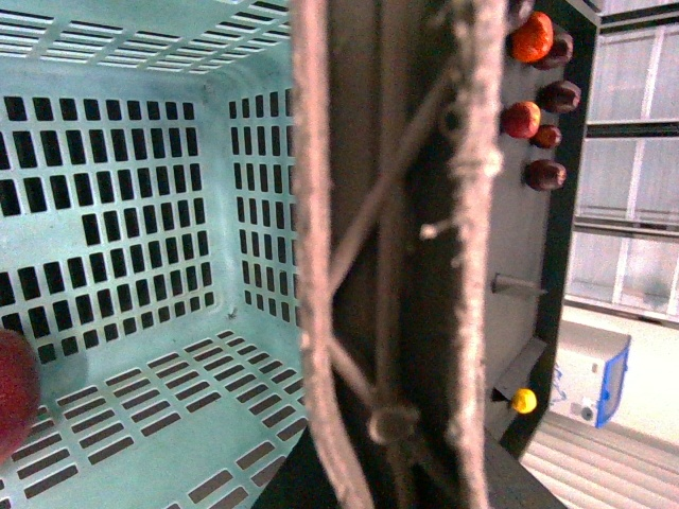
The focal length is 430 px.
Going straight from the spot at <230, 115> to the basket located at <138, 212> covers 4 inches.
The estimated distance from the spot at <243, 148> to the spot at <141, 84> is 3 inches.
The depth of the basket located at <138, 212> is 12 inches.
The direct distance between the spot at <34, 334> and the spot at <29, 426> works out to 2 inches.
